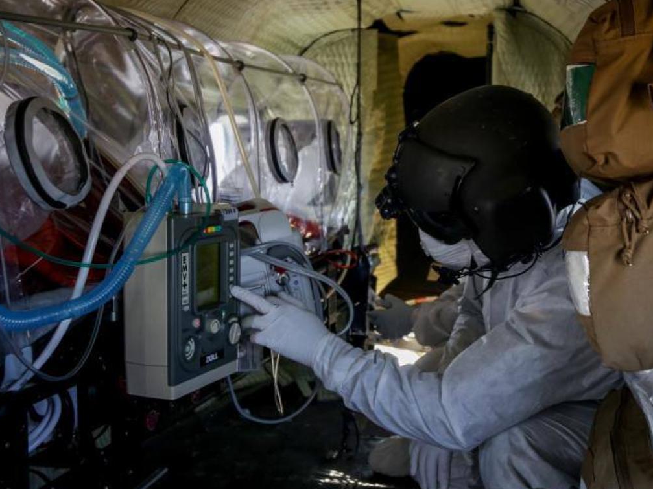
From the white latex glove @ (283,325) to the white cable @ (89,256) it is 0.34 m.
Side to side, the width of the black flight helmet is about 0.29 m.
The distance between the lens and the face mask is 1.52 m.
The real-world width of the white latex glove @ (283,325) is close to 0.09 m.
In camera coordinates, the white cable @ (89,256) has a depth of 1.22 m.
In camera coordinates, the black flight helmet has a depth of 1.36 m.
